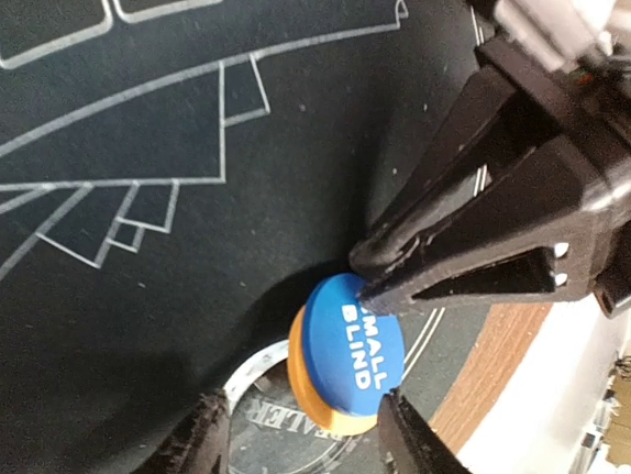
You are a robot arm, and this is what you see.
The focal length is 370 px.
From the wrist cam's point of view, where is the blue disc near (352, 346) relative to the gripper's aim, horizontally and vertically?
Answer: The offset is 1.5 cm right and 0.5 cm up.
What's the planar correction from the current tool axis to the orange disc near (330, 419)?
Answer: Correction is 0.8 cm right and 0.9 cm down.
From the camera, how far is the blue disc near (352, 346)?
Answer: 11.1 cm, roughly.
